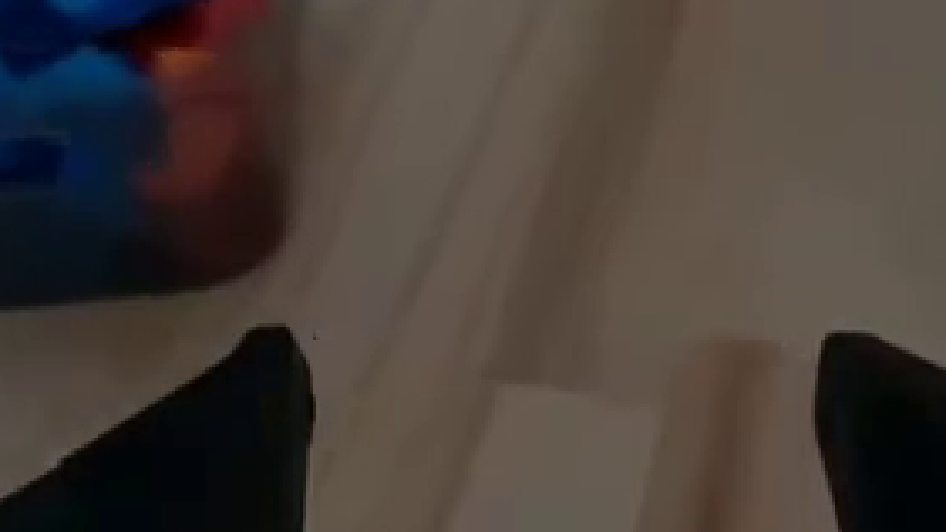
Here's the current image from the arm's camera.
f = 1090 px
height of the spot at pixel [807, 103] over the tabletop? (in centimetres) 0.0
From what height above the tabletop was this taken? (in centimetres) 23.7
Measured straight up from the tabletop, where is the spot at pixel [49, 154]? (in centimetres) 5.0
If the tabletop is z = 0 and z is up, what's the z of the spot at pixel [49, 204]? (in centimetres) 3.8
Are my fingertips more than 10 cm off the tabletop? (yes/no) Yes.
